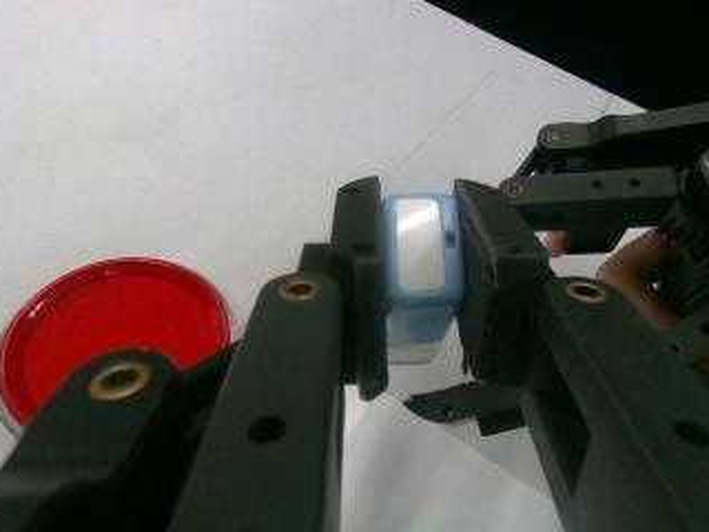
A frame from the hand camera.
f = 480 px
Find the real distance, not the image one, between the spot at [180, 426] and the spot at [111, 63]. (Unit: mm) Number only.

296

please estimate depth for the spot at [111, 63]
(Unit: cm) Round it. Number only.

29

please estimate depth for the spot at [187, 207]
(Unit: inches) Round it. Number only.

9

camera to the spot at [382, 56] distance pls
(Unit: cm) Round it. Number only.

36

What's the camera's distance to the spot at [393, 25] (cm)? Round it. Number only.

40

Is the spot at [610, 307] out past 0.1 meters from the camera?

no

